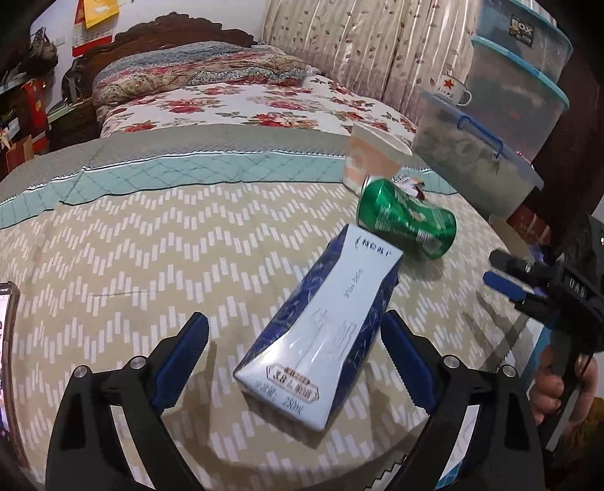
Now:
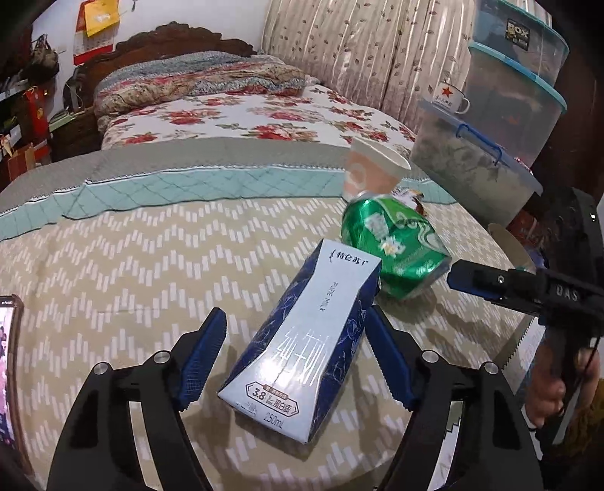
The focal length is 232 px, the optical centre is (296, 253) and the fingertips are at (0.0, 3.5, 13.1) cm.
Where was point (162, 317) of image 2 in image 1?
[159, 299]
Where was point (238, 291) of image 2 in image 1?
[237, 273]
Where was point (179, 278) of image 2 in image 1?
[177, 260]
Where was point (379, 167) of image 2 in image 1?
[381, 153]
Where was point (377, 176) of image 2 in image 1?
[378, 162]
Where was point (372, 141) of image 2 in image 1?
[373, 128]
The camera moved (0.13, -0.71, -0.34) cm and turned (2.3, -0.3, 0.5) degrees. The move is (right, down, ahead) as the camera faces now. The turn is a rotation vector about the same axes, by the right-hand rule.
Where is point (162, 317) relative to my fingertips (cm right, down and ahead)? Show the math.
Match in image 1: (159, 299)
Lens distortion: too large to triangulate
Depth by eye ~ 14.1 cm
Right of the camera ~ -9.5 cm
Down from the camera ~ 4.5 cm
From the fingertips = (right, down, depth) - fingertips = (-9.5, 4.5, 14.1) - (0.0, 3.5, 13.1) = (-9.5, 1.0, 1.0) cm
Between the fingers? no
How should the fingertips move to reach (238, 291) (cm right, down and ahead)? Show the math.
Match in image 1: (237, 273)
Lens distortion: small
With the camera's turn undone = (237, 273) rotated by (-2.3, 0.3, -0.5) degrees = (238, 283)
Shift in y = 283 - 291 = -8 px, too small to triangulate
Depth by eye ~ 17.0 cm
Right of the camera ~ -4.4 cm
Down from the camera ~ 2.9 cm
From the fingertips = (right, down, depth) - fingertips = (-4.4, 2.9, 17.0) - (0.0, 3.5, 13.1) = (-4.4, -0.6, 3.9) cm
Between the fingers? no
